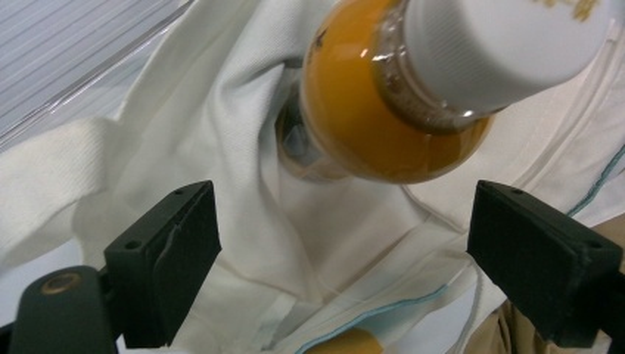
In the actual world, the spot at pixel (378,283) is how far from the spot at pixel (241,329)?
a. 0.07 m
b. 0.03 m
c. 0.04 m
-> a. 0.07 m
In the actual world, the spot at pixel (152,95) is how far from the spot at pixel (27,275)?
a. 0.14 m
b. 0.10 m
-> a. 0.14 m
In the actual world, the spot at pixel (145,158) is how far from the spot at pixel (463,171)?
a. 0.35 m
b. 0.19 m
-> b. 0.19 m
Find the depth of the spot at pixel (27,275).
a. 0.18 m
b. 0.27 m
c. 0.12 m
d. 0.08 m
-> a. 0.18 m
